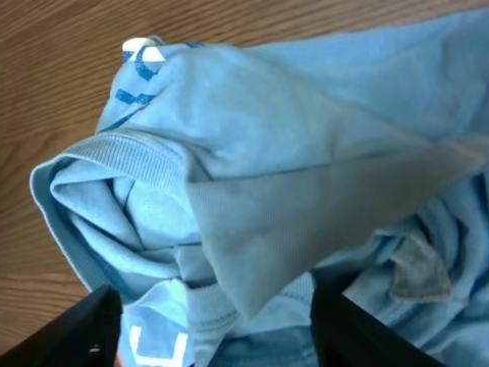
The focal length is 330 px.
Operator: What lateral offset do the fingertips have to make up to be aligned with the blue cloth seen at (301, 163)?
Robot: Close to 3.6 centimetres to the right.
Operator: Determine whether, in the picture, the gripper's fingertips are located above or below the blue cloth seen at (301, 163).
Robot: In the picture, the gripper's fingertips are below the blue cloth seen at (301, 163).
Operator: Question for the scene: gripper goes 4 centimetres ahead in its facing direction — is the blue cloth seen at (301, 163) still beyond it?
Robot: Yes.
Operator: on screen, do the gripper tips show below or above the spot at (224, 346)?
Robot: In the shot, the gripper tips are above the spot at (224, 346).
